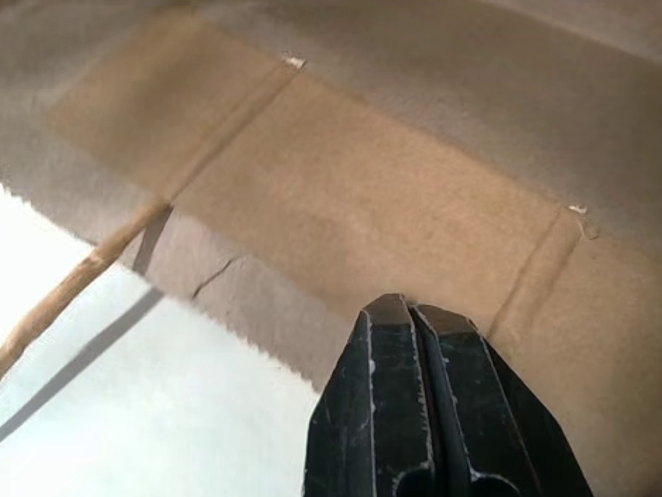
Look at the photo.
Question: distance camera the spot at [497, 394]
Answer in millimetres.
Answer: It's about 68 mm away.

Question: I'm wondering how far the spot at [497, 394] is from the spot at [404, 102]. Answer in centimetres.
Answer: It's about 8.5 cm.

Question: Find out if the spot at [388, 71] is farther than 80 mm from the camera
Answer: Yes.

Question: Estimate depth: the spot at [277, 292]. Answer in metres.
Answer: It's about 0.114 m away.

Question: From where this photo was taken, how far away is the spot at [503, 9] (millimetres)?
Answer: 144 mm from the camera.

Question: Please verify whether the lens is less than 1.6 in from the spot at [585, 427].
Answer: No.

